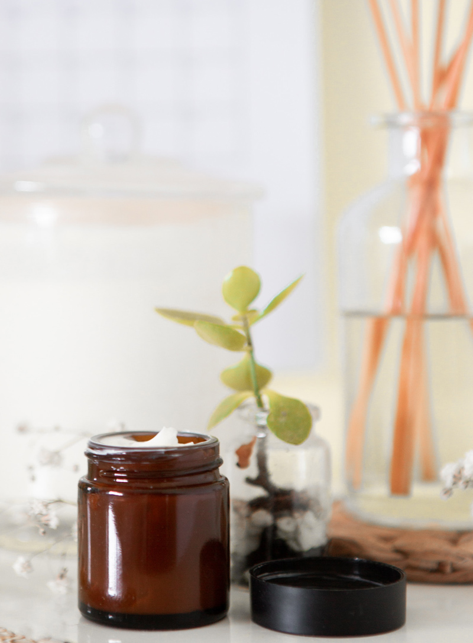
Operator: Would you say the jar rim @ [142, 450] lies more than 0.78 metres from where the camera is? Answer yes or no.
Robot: no
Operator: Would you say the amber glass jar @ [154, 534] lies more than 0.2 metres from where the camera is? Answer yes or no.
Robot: yes
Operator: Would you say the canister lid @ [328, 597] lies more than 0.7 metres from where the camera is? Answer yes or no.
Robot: no
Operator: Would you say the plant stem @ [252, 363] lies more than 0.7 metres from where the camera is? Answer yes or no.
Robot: no
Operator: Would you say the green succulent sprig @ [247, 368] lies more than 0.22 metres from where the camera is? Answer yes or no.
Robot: yes
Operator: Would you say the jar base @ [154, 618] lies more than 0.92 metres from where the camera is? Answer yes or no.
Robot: no
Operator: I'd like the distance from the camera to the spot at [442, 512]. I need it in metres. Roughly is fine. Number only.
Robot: 0.52
